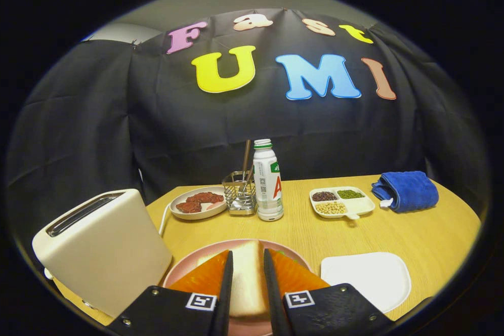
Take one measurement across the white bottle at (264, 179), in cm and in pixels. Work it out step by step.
Real span: about 5.8 cm
Opposite edges: (255, 181), (280, 178)
Span in pixels = sqrt((280 - 255)^2 + (181 - 178)^2) = 25 px
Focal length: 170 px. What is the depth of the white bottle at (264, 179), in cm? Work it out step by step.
Depth = focal length * real span / span in pixels = 170 * 5.8 / 25 = 39.4 cm
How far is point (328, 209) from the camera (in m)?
0.376
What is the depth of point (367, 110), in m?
0.539
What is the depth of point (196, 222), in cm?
43.6
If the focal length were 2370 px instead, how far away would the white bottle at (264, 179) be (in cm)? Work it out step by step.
Depth = focal length * real span / span in pixels = 2370 * 5.8 / 25 = 549.8 cm
